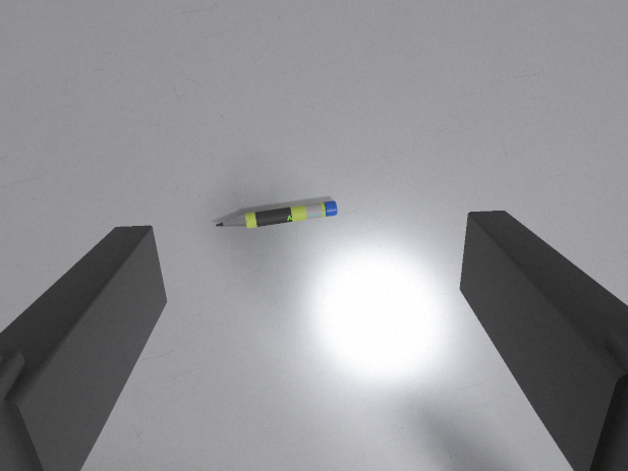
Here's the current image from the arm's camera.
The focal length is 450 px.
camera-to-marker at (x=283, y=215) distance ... 36.3 cm.
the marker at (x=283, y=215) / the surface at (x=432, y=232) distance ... 13.2 cm.
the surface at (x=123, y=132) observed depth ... 35.3 cm.
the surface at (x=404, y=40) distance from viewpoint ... 37.4 cm.
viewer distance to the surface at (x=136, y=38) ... 34.7 cm.
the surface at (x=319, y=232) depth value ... 38.1 cm.
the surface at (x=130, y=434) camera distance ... 37.8 cm.
